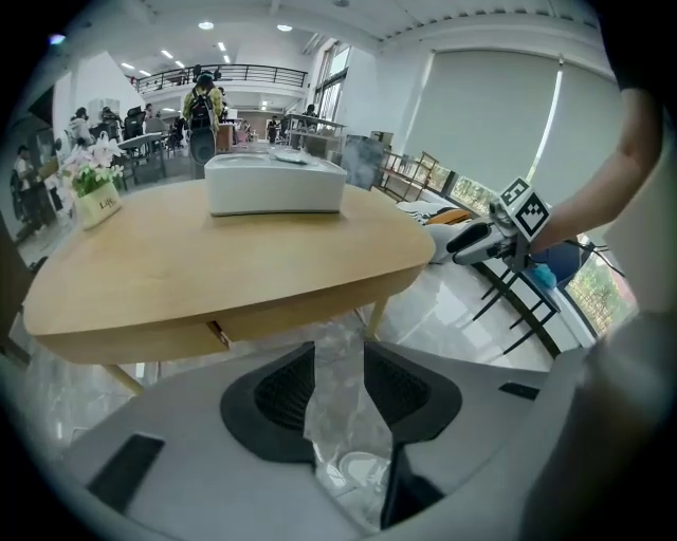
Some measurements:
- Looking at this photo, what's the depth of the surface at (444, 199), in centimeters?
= 184.6
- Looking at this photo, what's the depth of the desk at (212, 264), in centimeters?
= 16.7
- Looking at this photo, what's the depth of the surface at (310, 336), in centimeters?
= 58.3
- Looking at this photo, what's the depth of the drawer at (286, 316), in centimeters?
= 22.6
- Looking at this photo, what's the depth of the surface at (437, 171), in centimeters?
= 184.3
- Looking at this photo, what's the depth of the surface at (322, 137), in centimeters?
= 301.4
